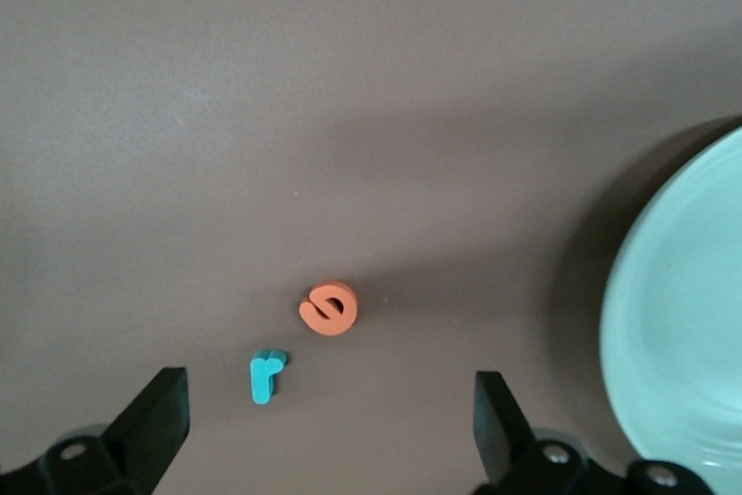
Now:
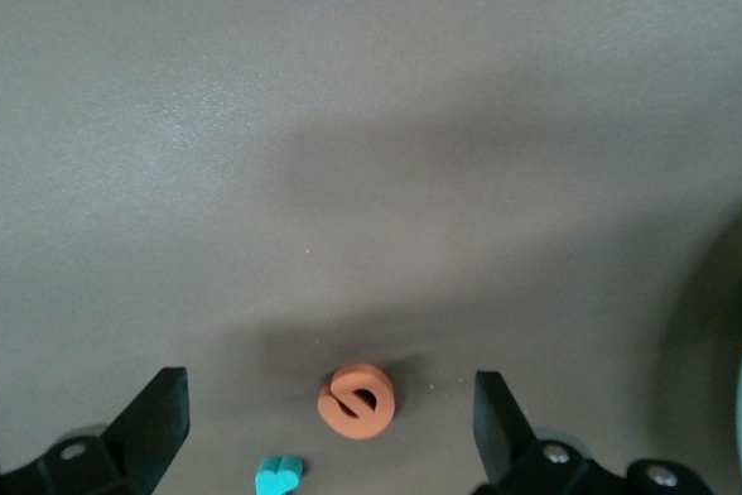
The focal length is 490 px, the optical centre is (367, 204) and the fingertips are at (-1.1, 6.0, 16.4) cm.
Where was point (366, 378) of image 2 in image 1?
[336, 290]
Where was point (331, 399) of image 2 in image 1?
[309, 305]
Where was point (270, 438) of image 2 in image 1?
[262, 335]
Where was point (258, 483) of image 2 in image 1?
[252, 366]
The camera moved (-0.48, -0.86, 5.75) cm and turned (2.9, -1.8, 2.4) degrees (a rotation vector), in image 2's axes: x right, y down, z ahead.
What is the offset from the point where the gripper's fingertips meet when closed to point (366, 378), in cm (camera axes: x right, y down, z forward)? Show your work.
Same point in image 1: (336, 290)
Lens distortion: small
Without the rotation = (336, 290) rotated by (-2.9, 1.8, -2.4) degrees = (355, 317)
Parallax in y = 317 - 378 = -61 px
Pixels from centre = 317 - 204 = 113 px
Depth = (focal length * move down - pixels from centre * move ahead) / parallax = (490 * (-0.86) - 113 * 5.75) / (-61) = (-421.4 - 649.75) / (-61) = -1071.15 / (-61) = 17.6 cm
Right of the camera = (x - centre x) * depth / focal length = (366 - 367) * 17.6 / 490 = 0.0 cm
Down from the camera = (y - centre y) * depth / focal length = (378 - 204) * 17.6 / 490 = 6.2 cm
Offset = (right, down, depth) - fingertips = (0.0, 6.2, 17.6) - (-1.1, 6.0, 16.4) = (1.1, 0.2, 1.2) cm
Between the fingers? maybe
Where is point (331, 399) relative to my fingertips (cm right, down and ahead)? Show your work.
Same point in image 1: (309, 305)
Lens distortion: small
Without the rotation = (309, 305) rotated by (-2.9, 1.8, -2.4) degrees = (329, 333)
Parallax in y = 333 - 399 = -66 px
Pixels from centre = 333 - 204 = 129 px
Depth = (focal length * move down - pixels from centre * move ahead) / parallax = (490 * (-0.86) - 129 * 5.75) / (-66) = (-421.4 - 741.75) / (-66) = -1163.15 / (-66) = 17.6 cm
Right of the camera = (x - centre x) * depth / focal length = (331 - 367) * 17.6 / 490 = -1.3 cm
Down from the camera = (y - centre y) * depth / focal length = (399 - 204) * 17.6 / 490 = 7.0 cm
Offset = (right, down, depth) - fingertips = (-1.3, 7.0, 17.6) - (-1.1, 6.0, 16.4) = (-0.2, 1.0, 1.2) cm
Between the fingers? maybe
